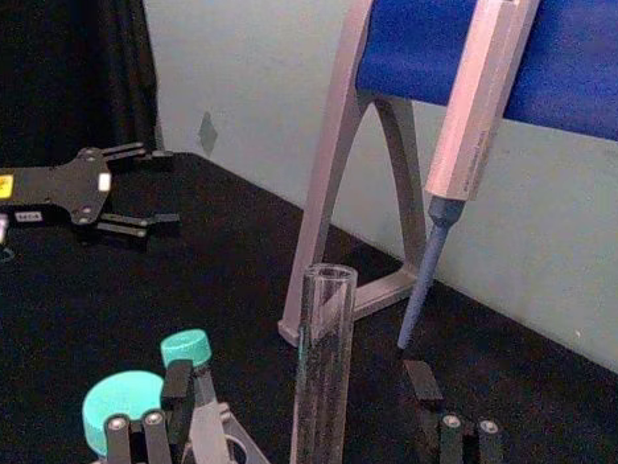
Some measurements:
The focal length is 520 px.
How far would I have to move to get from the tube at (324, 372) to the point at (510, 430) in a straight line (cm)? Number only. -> 25.0
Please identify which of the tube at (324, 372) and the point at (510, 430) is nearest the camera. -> tube at (324, 372)
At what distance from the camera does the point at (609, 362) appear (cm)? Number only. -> 41.4
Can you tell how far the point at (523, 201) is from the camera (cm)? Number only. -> 43.4
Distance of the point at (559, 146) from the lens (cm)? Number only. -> 39.8
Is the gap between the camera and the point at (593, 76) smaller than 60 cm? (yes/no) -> Yes
